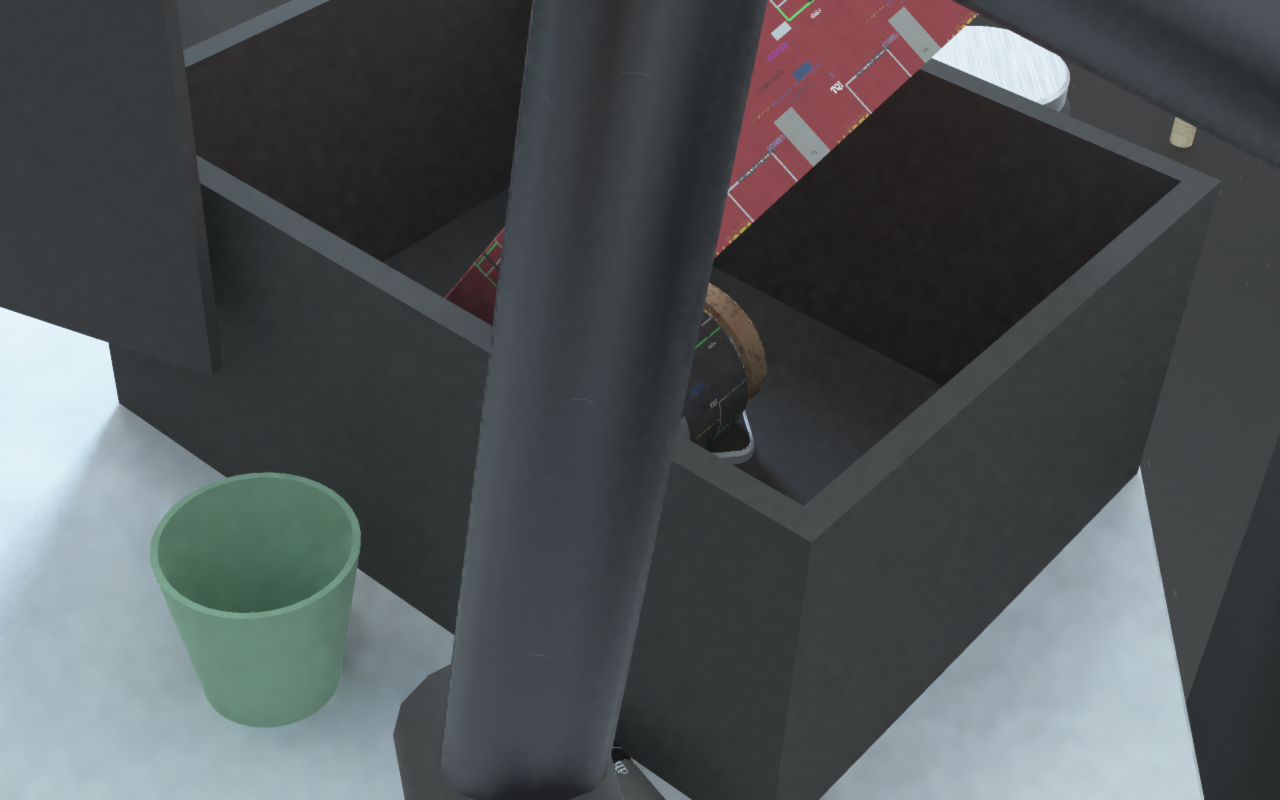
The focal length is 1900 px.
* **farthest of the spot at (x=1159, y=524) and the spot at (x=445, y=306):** the spot at (x=1159, y=524)
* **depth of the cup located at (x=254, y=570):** 803 mm
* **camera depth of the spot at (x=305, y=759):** 769 mm
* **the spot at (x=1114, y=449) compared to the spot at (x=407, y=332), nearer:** the spot at (x=407, y=332)
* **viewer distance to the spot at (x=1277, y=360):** 2049 mm
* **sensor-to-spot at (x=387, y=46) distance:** 949 mm
